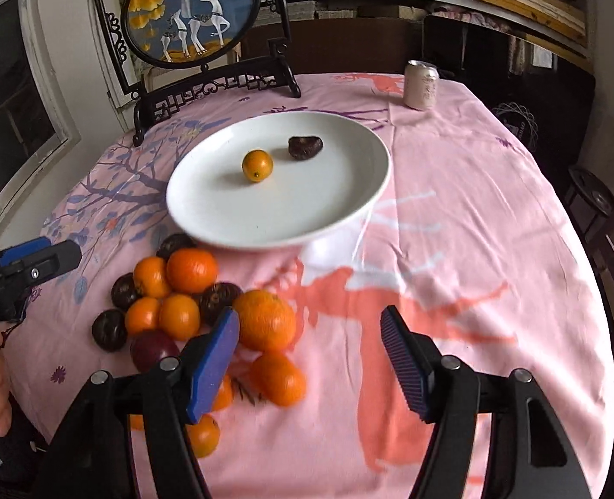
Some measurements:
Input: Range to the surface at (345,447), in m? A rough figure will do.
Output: 0.14 metres
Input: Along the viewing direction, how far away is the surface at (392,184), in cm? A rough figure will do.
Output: 28 centimetres
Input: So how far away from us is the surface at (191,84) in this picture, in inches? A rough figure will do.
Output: 19 inches
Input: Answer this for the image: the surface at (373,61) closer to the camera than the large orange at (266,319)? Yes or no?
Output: No
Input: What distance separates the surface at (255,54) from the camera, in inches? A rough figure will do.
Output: 40 inches
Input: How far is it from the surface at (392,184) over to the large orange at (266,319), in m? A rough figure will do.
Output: 0.20 metres
